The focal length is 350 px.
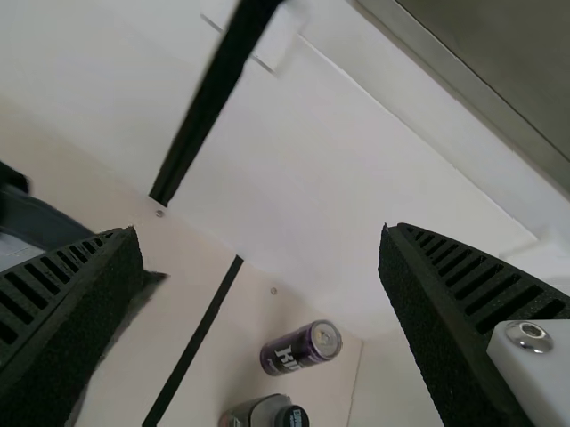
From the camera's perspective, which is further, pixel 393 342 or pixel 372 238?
pixel 393 342

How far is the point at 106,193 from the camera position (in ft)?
1.939

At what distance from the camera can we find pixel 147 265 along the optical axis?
56.8 cm

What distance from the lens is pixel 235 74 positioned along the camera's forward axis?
0.418 metres

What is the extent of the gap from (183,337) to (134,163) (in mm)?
297

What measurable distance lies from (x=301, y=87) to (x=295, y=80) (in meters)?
0.011

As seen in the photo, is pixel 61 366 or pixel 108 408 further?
pixel 108 408

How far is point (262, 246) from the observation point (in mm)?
627

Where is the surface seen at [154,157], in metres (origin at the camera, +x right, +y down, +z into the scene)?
(-0.211, -0.089, 0.563)

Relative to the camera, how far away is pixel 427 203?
0.458m

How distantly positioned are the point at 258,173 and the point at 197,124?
0.111 metres

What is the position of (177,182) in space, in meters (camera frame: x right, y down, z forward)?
(-0.180, -0.050, 0.584)

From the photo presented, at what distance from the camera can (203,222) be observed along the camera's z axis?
633 mm

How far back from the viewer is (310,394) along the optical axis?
0.608 metres

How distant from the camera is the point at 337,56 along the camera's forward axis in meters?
0.512

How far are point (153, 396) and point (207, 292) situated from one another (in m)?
0.175

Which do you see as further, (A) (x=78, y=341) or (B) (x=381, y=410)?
(B) (x=381, y=410)
